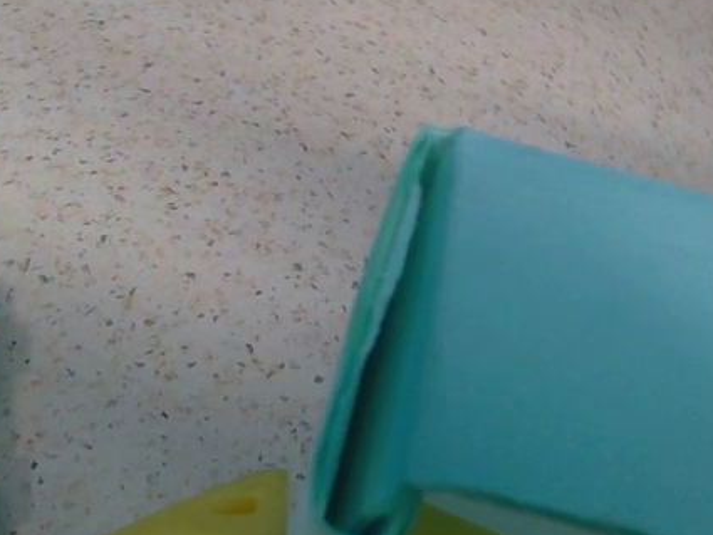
Query: Is pixel 74,66 nearer to the camera than pixel 220,297, or the other way round?
Result: pixel 220,297
Query: Tell me how far it is between pixel 213,151 and pixel 685,76. Give it in centimeters.
Result: 24.7 cm
Query: quick q: pixel 614,61 under 26 cm from the cam?
Result: no
Query: Measure how far pixel 64,218 and pixel 614,61 are from each other. Give it in centimeters.
Result: 28.0 cm
Query: What depth does the camera see pixel 213,151 at, in centimeters?
Result: 26.7 cm
Query: Report the depth value at pixel 685,76. Give it in centimeters.
Result: 35.0 cm
Query: Could you work out the distance between pixel 346,198 and pixel 74,66, in centimeters?
Result: 13.6 cm
Query: What is the depth value of pixel 346,198, in centimeters?
Result: 26.5 cm
